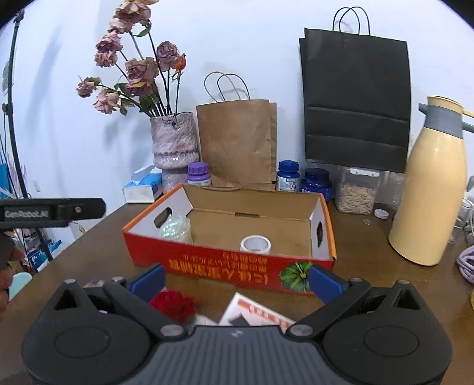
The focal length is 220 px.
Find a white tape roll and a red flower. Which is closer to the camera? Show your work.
White tape roll: at (255, 244), depth ≈ 37.6 cm
Red flower: at (173, 305), depth ≈ 21.4 cm
Compare the depths: 21.4 < 37.6
Closer: red flower
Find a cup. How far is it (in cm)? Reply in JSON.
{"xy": [175, 229], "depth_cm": 36.4}
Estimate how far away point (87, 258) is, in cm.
36.5
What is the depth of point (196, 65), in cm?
52.3
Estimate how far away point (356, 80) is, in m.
0.36
